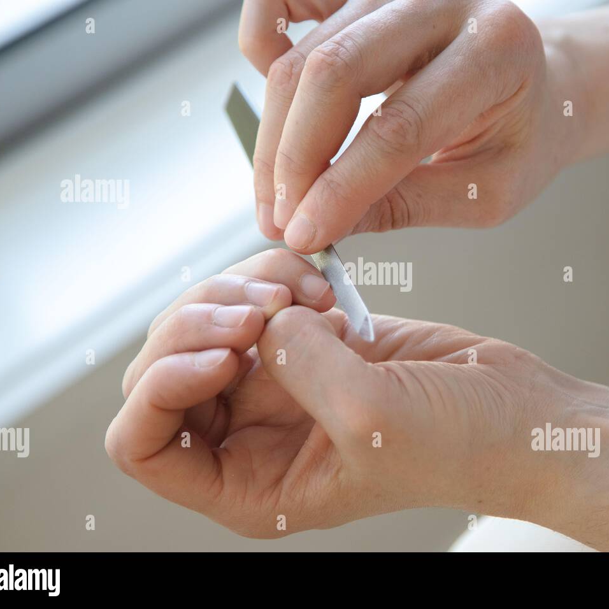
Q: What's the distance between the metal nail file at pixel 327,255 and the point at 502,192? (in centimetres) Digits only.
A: 11.1
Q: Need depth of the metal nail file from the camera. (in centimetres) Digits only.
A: 43.9
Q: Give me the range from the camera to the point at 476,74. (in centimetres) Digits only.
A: 44.6
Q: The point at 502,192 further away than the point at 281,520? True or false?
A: true
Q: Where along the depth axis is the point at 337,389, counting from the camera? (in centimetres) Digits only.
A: 39.0
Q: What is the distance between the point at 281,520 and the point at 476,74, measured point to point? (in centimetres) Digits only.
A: 17.9
